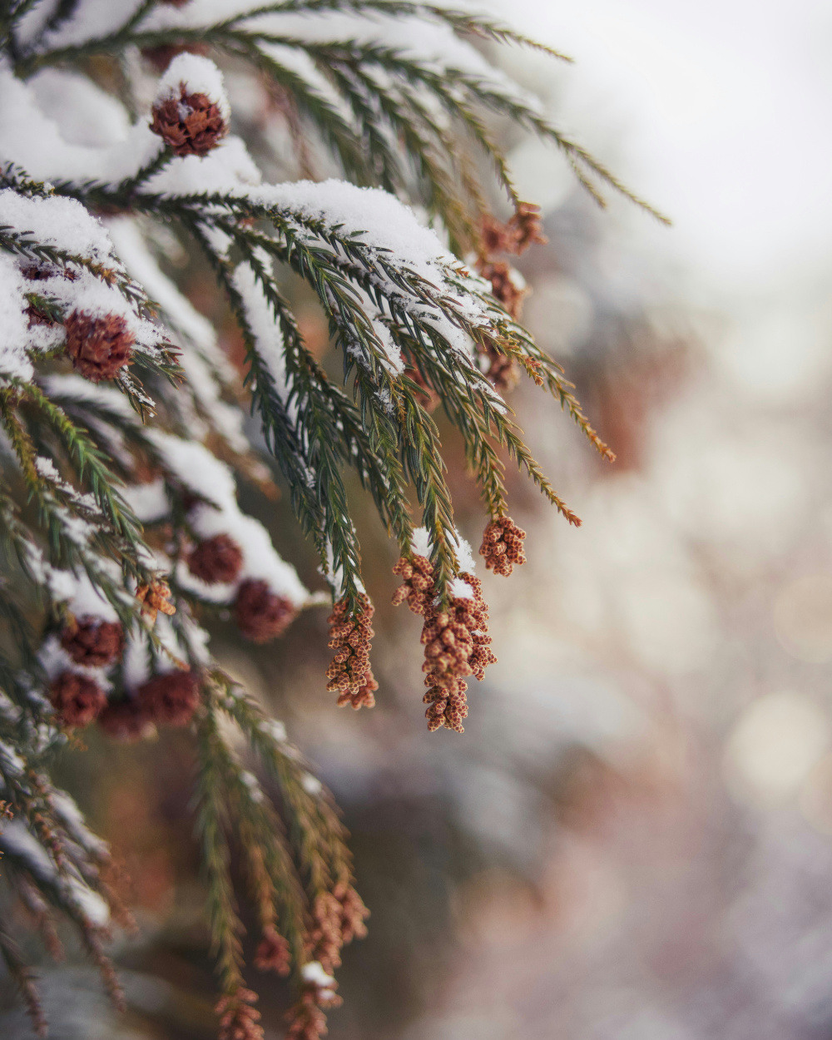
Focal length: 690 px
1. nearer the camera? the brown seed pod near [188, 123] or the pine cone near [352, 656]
Pretty sure it's the pine cone.
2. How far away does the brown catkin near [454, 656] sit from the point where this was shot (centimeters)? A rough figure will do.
The depth is 15 cm.
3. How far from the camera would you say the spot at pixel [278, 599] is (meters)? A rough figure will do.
The depth is 0.27 m.
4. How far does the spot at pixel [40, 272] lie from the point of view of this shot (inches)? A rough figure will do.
Maybe 7 in.
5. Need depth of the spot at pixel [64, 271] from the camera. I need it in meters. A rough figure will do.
That's 0.17 m.
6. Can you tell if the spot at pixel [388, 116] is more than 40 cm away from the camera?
No
